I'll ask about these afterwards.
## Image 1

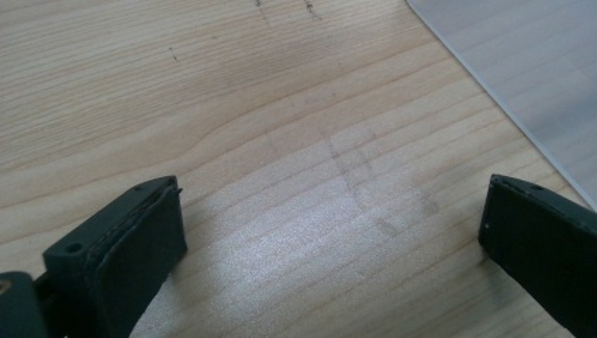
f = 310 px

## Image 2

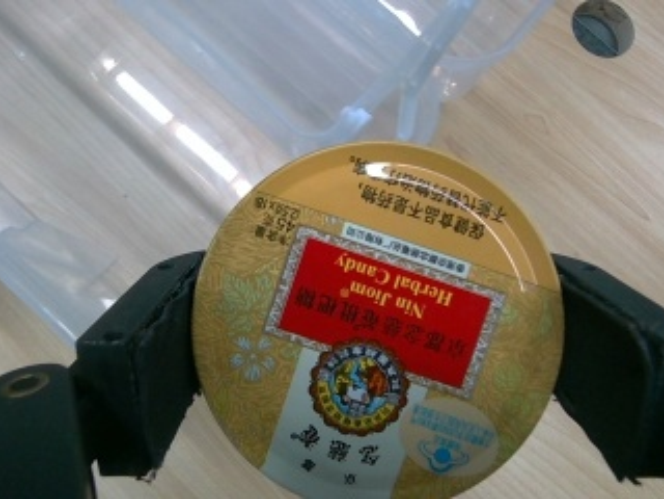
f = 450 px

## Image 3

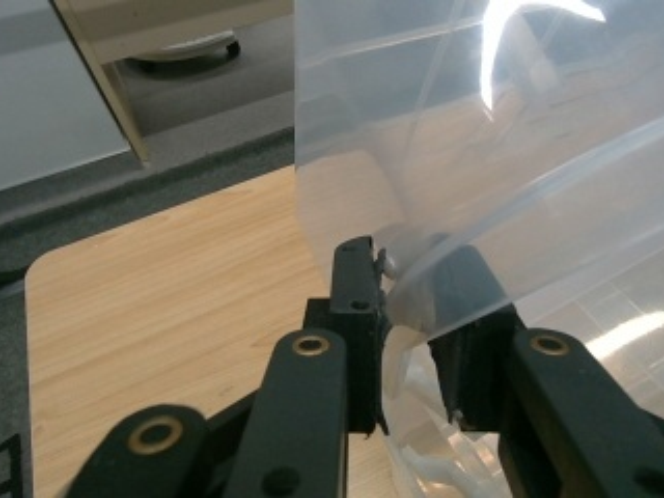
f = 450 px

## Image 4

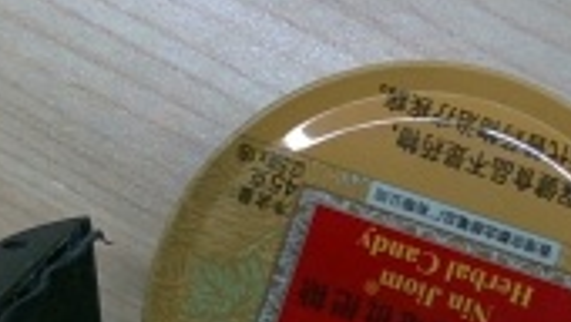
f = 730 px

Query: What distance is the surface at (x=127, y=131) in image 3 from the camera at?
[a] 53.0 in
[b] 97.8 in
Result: a
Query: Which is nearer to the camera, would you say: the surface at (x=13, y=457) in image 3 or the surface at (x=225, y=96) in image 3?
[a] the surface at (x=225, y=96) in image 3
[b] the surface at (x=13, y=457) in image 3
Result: b
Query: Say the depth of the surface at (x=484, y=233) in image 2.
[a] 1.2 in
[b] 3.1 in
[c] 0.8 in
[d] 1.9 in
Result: b
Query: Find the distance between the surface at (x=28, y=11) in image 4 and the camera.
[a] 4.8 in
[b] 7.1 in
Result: a
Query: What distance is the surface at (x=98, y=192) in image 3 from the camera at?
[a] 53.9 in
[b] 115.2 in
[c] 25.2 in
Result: a
